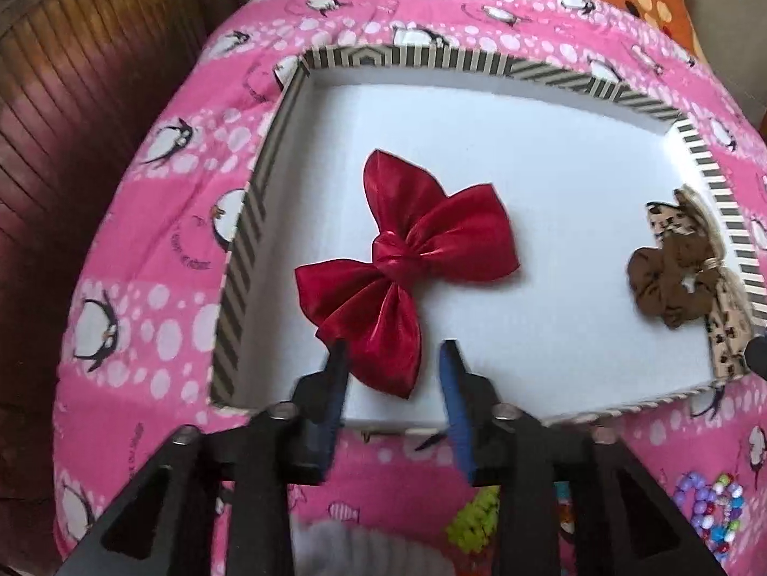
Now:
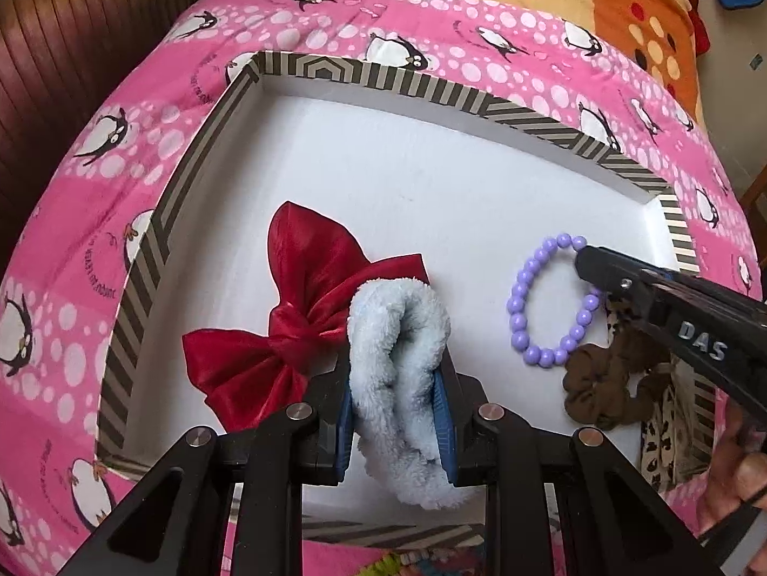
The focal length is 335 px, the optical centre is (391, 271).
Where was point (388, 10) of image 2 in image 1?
[400, 5]
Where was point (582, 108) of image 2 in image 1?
[590, 60]
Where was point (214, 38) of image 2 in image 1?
[252, 50]
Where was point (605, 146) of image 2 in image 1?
[616, 86]
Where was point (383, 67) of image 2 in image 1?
[417, 48]
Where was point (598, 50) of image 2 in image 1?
[592, 8]
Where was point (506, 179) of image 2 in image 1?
[540, 125]
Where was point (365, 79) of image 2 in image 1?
[403, 60]
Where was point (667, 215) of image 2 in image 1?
[686, 138]
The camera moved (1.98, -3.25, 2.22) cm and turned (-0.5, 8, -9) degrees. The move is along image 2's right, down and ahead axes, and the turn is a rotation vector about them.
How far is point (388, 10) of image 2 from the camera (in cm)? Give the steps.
Match in image 1: (400, 5)
Lens distortion: too large to triangulate
Estimated depth ≈ 24.5 cm
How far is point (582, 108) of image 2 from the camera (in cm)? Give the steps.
Match in image 1: (590, 60)
Lens distortion: too large to triangulate
Estimated depth ≈ 24.1 cm
